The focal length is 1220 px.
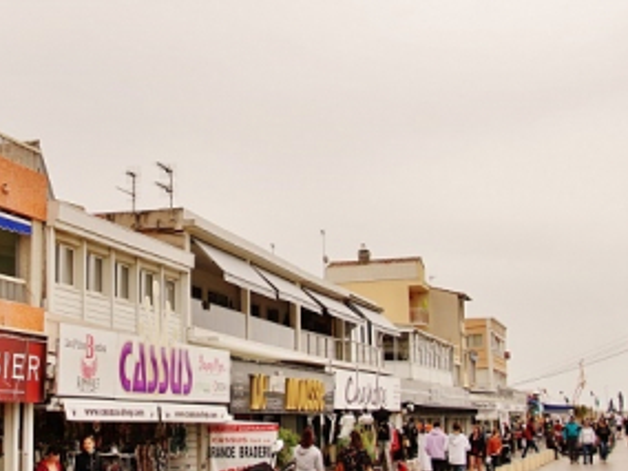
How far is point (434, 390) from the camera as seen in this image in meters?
51.2

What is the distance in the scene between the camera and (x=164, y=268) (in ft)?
89.5

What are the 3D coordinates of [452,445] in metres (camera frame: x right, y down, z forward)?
(3.15, 4.86, 29.42)

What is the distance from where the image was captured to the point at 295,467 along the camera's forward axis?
71.2 feet

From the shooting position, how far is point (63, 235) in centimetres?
2228

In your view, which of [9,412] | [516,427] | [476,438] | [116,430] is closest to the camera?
[9,412]

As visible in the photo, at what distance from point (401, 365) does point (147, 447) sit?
1258 inches

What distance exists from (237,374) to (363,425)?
7245mm

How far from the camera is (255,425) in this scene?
2724cm

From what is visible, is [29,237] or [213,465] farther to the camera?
[213,465]

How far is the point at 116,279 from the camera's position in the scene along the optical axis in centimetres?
2466

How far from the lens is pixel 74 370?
67.9 ft

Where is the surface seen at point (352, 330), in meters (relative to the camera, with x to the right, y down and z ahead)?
(1.37, 3.49, 46.07)

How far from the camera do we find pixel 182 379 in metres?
25.0

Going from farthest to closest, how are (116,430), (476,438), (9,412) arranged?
(476,438) → (116,430) → (9,412)

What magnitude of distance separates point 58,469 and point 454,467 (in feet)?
39.9

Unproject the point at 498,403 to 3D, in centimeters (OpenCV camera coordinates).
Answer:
(1111, 1020, 7763)

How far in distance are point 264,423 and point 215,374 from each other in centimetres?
245

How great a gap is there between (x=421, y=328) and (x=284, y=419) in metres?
34.9

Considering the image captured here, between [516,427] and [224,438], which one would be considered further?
[516,427]

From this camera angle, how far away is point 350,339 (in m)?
44.8

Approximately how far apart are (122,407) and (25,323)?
9.65ft

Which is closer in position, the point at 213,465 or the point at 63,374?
the point at 63,374
